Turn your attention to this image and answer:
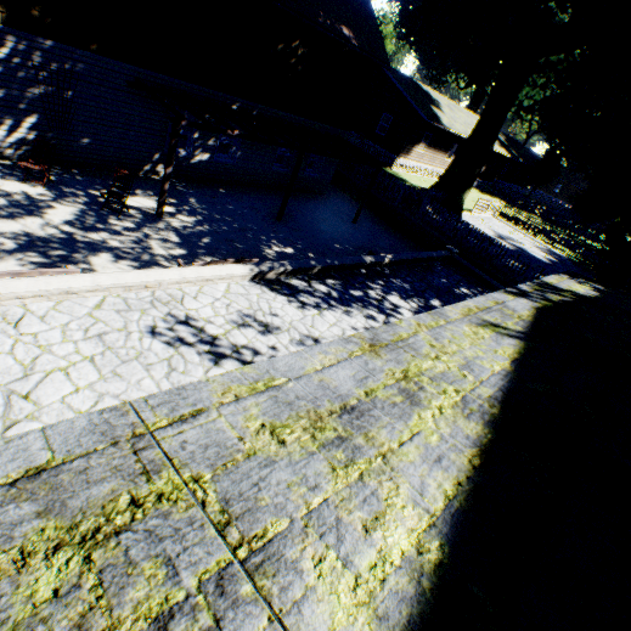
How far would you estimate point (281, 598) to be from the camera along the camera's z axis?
4.68 feet

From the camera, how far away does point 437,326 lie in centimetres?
394

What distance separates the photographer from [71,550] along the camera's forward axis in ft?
4.68

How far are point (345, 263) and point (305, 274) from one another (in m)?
1.53

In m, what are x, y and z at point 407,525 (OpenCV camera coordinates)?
(0.42, 0.93, 1.79)

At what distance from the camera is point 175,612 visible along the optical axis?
1331mm

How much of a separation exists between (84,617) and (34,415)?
15.1 ft

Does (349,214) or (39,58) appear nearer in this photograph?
(39,58)

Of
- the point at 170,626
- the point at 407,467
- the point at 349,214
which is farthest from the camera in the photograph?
the point at 349,214

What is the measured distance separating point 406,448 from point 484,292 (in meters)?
13.9

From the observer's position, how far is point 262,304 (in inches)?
337

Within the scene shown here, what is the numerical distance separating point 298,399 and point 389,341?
1.28 metres

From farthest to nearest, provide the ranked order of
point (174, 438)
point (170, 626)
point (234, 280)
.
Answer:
point (234, 280)
point (174, 438)
point (170, 626)

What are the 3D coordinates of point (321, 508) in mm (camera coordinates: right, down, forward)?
(33, 835, 1770)

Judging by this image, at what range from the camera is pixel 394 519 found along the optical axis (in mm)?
1799

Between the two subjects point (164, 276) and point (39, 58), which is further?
point (39, 58)

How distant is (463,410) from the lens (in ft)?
8.84

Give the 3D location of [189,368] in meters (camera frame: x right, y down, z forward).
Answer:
(-2.00, 0.83, 6.41)

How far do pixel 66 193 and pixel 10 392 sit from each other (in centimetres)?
825

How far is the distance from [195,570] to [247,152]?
665 inches

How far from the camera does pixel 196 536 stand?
155 cm

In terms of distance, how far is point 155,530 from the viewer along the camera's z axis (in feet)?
5.06

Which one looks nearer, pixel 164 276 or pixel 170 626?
pixel 170 626
